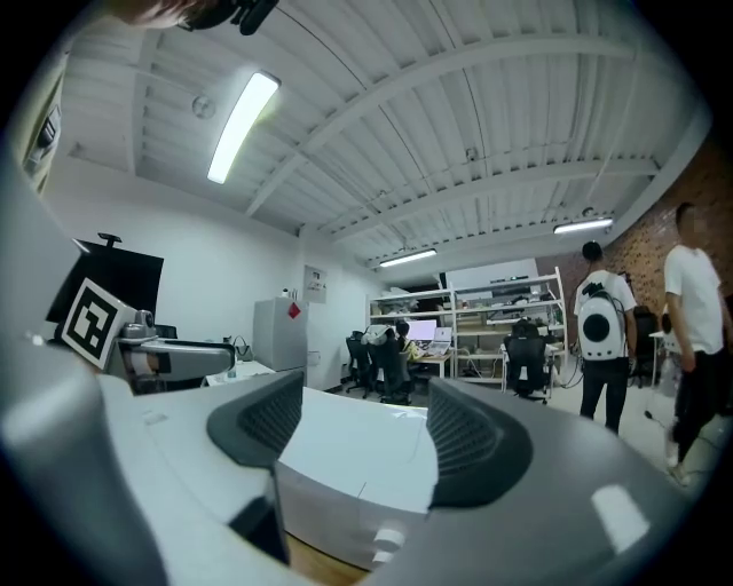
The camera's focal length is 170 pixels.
What is the distance between the camera and the spot at column 252, row 256?
A) 4.90 m
B) 2.26 m
C) 1.04 m
=> B)
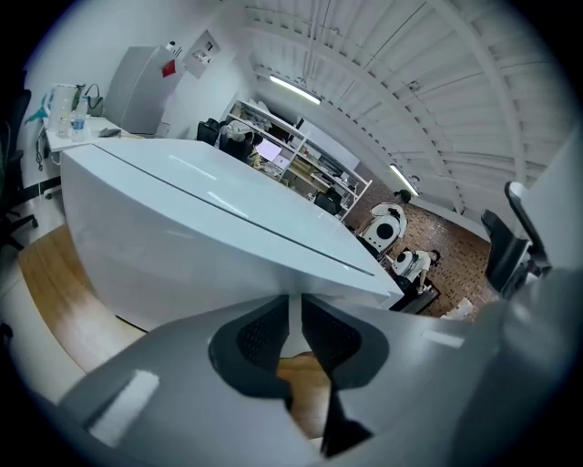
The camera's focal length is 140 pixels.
What is the distance between the camera and the spot at column 268, row 150?
A) 1.57 m
B) 2.60 m
=> B)
